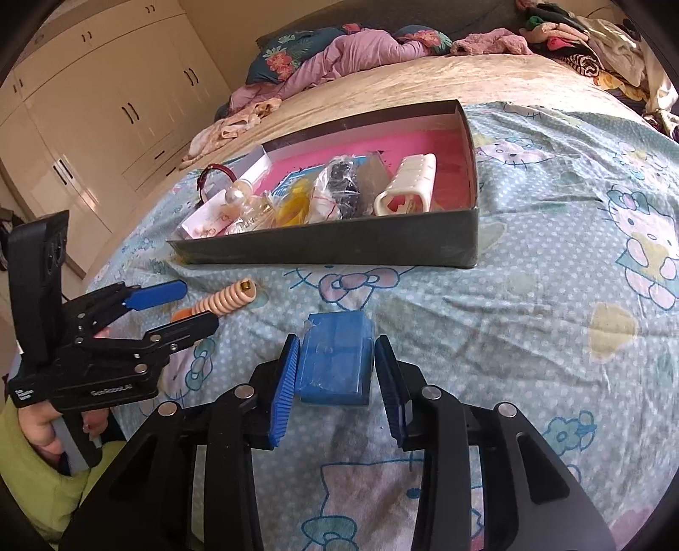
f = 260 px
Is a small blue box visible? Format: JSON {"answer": true}
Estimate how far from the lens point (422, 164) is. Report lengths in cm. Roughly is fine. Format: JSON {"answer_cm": 15}
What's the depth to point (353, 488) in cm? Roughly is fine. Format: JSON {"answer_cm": 9}
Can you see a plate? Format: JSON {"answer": false}
